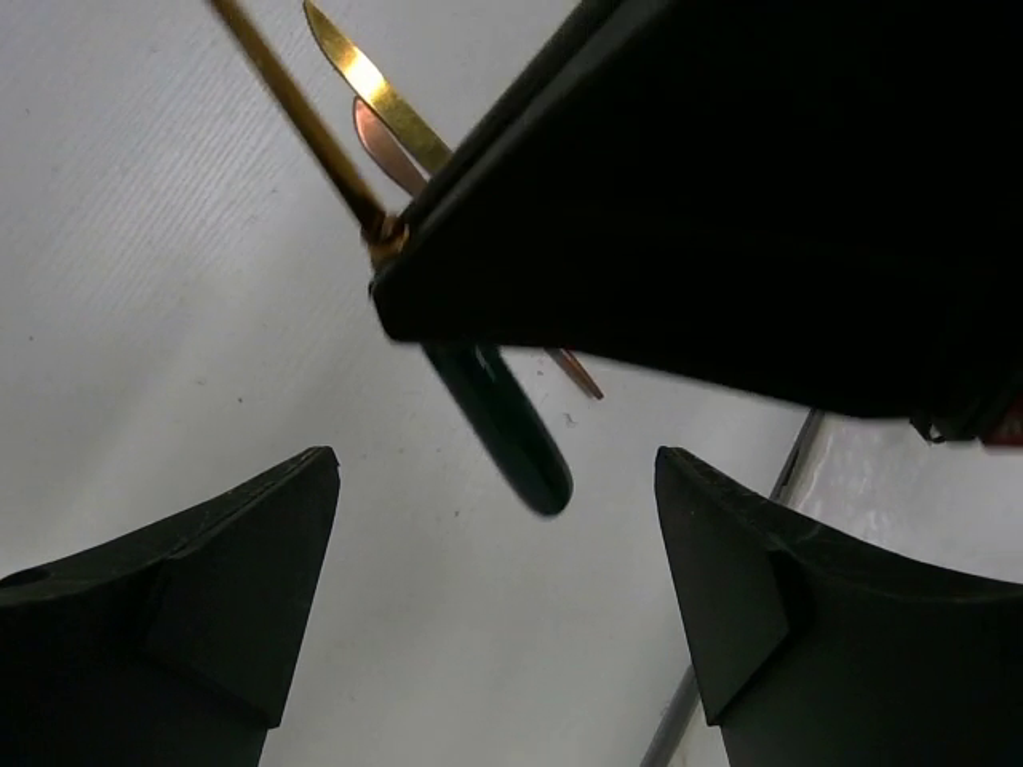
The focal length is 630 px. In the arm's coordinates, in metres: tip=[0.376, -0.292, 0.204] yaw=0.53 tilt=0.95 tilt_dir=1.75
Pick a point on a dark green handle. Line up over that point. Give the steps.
Dark green handle: at (502, 416)
Going straight down, the gripper lands at: (491, 460)
Offset right in the picture ≈ -0.009 m
Offset up in the picture ≈ 0.012 m
Picture right, in the arm's axes = (cos(yaw), sin(yaw)) = (cos(0.53), sin(0.53)) = (0.863, 0.506)
Picture up, in the arm's axes = (-sin(yaw), cos(yaw)) = (-0.506, 0.863)
Move = offset right × picture right + offset up × picture up = -0.009 × (0.863, 0.506) + 0.012 × (-0.506, 0.863) = (-0.014, 0.006) m
Target = tip + move = (0.376, -0.292) + (-0.014, 0.006) = (0.362, -0.286) m
Distance to move = √((-0.014)² + 0.006²) = 0.015 m
Lined up before the move (within 0.02 m)? 0.015 < 0.02, so yes
